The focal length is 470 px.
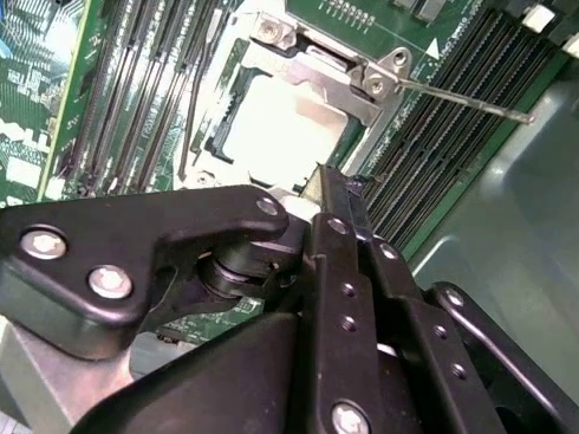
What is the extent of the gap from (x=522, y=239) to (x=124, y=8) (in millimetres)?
173

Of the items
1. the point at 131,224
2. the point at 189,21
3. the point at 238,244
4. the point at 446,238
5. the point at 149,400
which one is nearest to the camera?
the point at 149,400

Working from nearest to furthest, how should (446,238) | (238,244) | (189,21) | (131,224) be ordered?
(131,224)
(238,244)
(189,21)
(446,238)

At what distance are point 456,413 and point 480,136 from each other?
0.158 meters

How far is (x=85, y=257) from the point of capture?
7.2 cm

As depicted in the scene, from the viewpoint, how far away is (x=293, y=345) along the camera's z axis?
0.082 metres

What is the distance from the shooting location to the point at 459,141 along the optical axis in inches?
8.07

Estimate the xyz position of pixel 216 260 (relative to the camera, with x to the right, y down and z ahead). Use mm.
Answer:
(-17, 10, 109)

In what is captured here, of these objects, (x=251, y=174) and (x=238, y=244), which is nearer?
(x=238, y=244)

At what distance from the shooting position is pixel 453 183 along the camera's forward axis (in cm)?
21.5

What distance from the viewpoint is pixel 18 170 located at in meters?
0.205

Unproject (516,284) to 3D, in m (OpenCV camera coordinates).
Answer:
(0.087, 0.026, 0.177)

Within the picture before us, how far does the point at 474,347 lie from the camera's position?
107 mm

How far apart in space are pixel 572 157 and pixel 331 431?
16.4cm

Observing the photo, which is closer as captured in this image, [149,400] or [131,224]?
[149,400]

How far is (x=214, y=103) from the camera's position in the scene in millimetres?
189

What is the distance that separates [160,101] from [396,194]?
112 millimetres

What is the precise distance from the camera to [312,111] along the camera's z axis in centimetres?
18.8

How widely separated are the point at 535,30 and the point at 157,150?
152 mm

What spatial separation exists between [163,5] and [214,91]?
0.117 ft

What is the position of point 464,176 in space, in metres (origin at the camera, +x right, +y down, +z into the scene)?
(0.081, -0.019, 0.216)

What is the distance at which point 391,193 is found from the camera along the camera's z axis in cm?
21.7

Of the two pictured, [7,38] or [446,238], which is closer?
[7,38]
